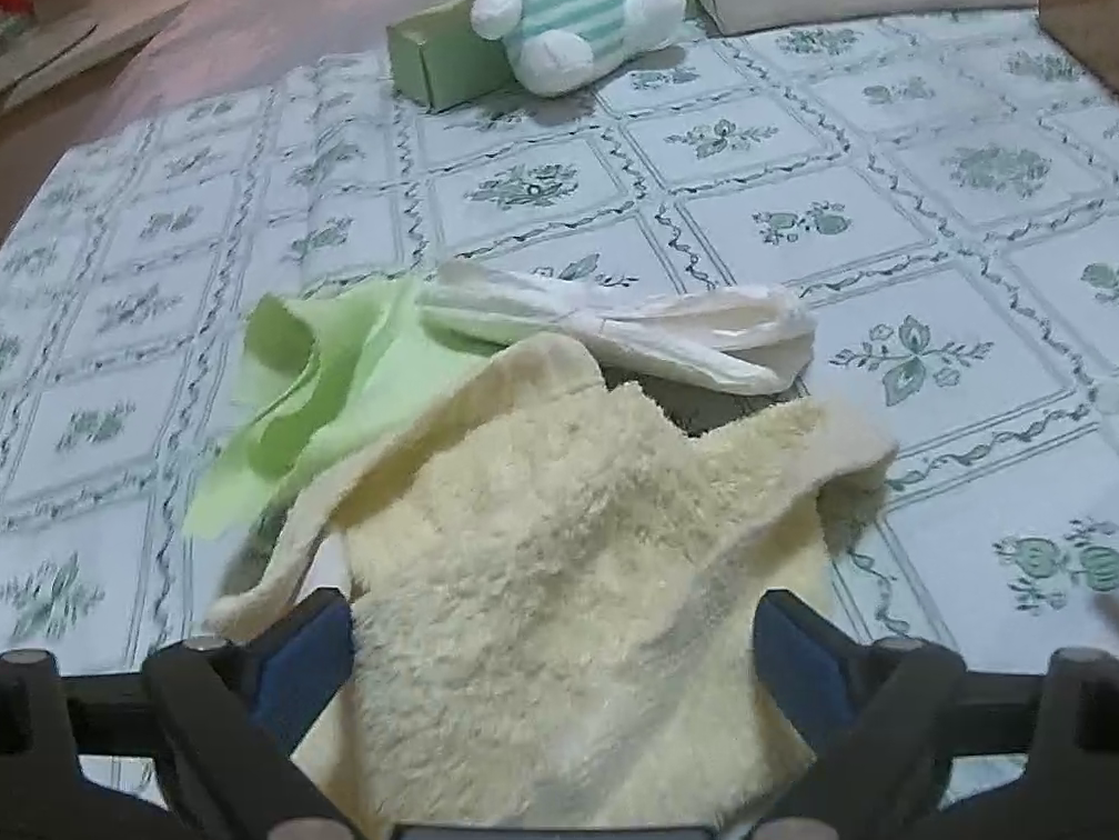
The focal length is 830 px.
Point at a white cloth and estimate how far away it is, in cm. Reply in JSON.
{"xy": [734, 341], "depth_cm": 22.3}
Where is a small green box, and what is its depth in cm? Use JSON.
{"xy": [444, 65], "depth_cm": 45.1}
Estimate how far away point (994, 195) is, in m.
0.30
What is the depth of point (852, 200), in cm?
31.6
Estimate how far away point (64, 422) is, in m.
0.31
